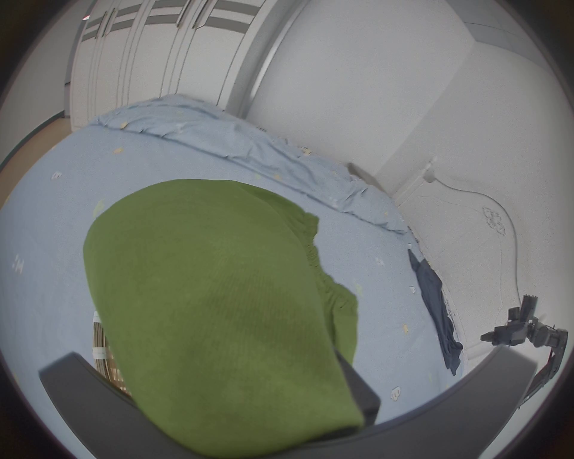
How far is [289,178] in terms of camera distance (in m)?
0.533

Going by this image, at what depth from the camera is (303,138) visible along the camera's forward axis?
1366 millimetres

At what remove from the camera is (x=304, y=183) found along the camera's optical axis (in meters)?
0.550

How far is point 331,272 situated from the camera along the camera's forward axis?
360 mm

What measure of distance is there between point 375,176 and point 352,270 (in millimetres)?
1706

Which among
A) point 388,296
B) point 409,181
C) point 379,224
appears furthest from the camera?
point 409,181

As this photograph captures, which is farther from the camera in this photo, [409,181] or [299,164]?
[409,181]

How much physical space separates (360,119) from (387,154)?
1.771 feet

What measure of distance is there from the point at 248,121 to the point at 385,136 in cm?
139.4

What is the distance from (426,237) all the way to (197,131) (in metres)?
1.496

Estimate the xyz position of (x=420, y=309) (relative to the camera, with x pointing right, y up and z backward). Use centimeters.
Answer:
(53.5, -31.9, -45.3)

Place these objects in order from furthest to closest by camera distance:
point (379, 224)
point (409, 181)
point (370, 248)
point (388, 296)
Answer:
point (409, 181), point (379, 224), point (370, 248), point (388, 296)

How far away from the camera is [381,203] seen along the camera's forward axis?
2.515ft

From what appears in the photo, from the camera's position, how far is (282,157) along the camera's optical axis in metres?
0.532

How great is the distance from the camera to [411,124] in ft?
3.878

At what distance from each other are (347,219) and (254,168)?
1.303 feet

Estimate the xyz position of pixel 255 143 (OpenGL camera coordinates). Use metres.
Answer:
(-0.112, 0.306, -0.504)

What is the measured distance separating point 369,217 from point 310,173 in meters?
0.351

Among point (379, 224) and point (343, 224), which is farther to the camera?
point (379, 224)

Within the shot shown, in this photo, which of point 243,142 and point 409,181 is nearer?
point 243,142

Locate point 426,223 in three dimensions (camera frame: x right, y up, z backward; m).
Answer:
(1.081, 0.044, -0.942)

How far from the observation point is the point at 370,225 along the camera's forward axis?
26.43 inches

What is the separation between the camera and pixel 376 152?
1454 mm
